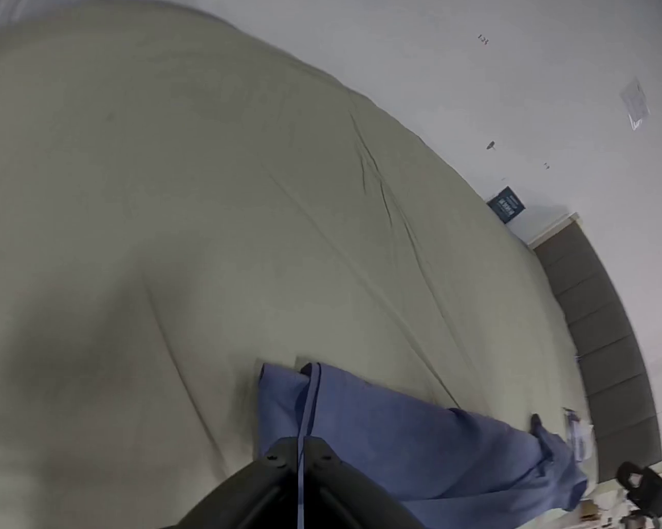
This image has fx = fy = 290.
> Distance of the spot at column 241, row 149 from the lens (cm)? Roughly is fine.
approximately 26 centimeters
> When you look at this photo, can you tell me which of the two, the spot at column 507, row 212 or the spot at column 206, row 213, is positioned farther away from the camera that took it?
the spot at column 507, row 212
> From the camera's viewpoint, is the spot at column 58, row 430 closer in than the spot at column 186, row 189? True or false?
true
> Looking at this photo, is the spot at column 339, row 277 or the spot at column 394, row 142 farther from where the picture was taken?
the spot at column 394, row 142
